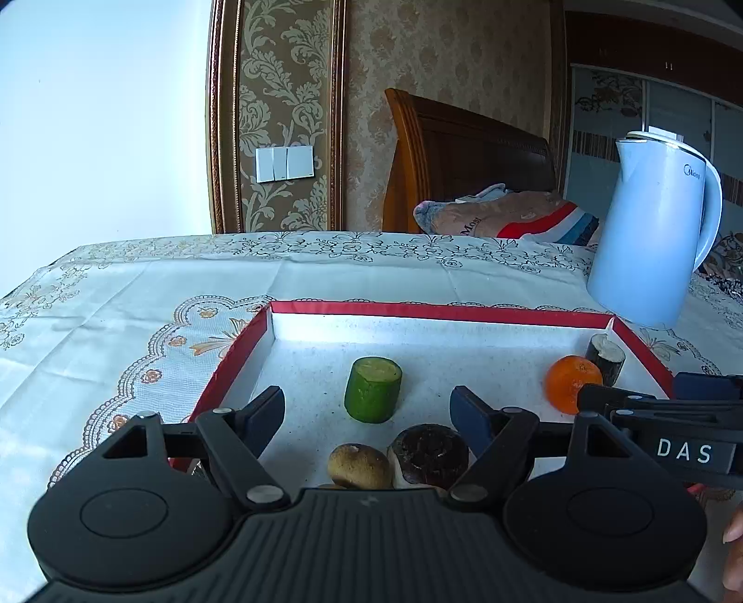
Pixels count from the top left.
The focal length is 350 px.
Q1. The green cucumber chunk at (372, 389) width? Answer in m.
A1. About 0.032 m, judging by the image.

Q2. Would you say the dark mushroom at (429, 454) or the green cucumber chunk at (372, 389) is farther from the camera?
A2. The green cucumber chunk is the more distant one.

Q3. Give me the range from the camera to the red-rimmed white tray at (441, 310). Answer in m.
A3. The depth is 0.273 m.

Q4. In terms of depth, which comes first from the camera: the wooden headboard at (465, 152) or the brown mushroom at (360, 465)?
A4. The brown mushroom is nearer the lens.

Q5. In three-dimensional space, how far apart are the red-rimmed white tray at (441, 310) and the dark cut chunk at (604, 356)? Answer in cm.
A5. Somewhere around 13.7 cm.

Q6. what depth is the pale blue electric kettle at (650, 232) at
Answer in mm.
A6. Depth: 300 mm.

